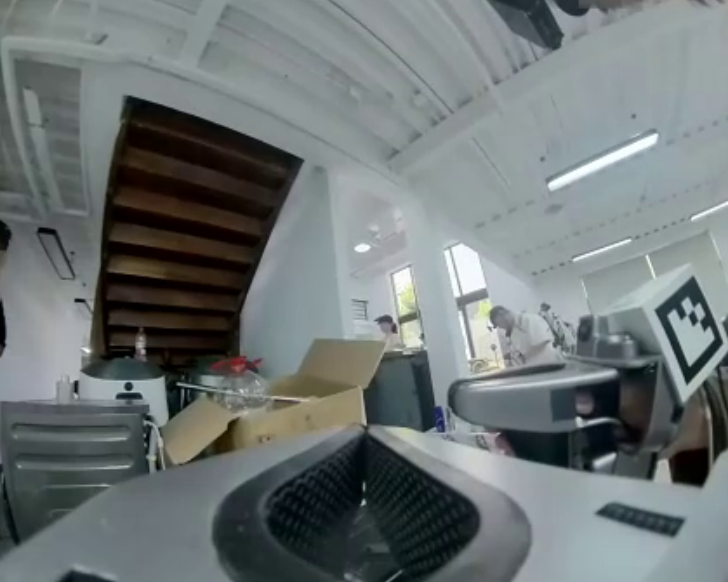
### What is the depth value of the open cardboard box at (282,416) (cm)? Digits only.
86

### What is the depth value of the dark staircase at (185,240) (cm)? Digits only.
181

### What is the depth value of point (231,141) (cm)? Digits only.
157

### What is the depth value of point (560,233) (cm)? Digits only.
383

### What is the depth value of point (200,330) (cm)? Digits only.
244

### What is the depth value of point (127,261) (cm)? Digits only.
163

